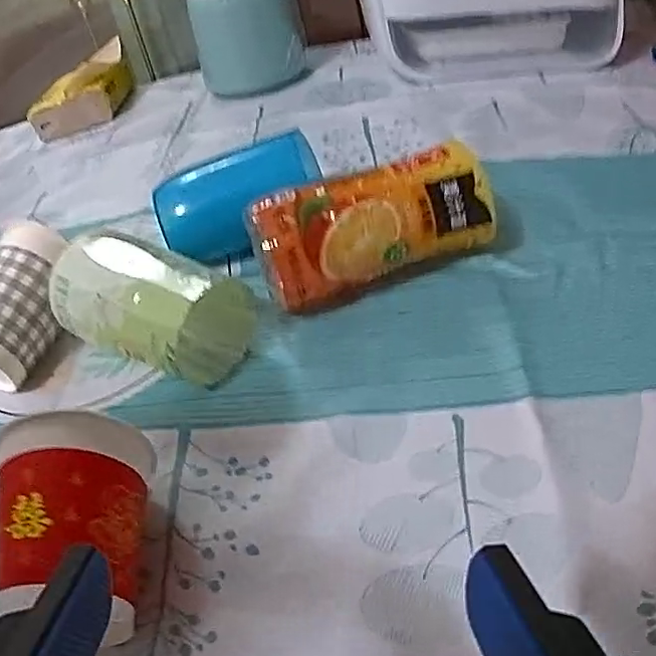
After mirroring the image left-to-right, would the orange juice bottle at (x=322, y=240) sit to the right or left of the blue cup at (x=199, y=208)? Format: JSON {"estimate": "left"}
If the orange juice bottle at (x=322, y=240) and the teal canister at (x=249, y=45) swapped places, would the orange juice bottle at (x=322, y=240) look smaller to the camera afterward? Format: JSON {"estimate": "yes"}
Which direction, right or left, is a sideways-moving arm going if it passes over the orange juice bottle at (x=322, y=240) before the red paper cup at (x=71, y=471)? Format: JSON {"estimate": "left"}
Treating the image as a 2D array with row 0 at the bottom, is the orange juice bottle at (x=322, y=240) in a lower-numbered row than the teal canister at (x=249, y=45)? Format: JSON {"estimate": "yes"}
Pulled directly away from the camera, would the teal canister at (x=249, y=45) lead the way ahead of the red paper cup at (x=71, y=471)? Format: JSON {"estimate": "yes"}
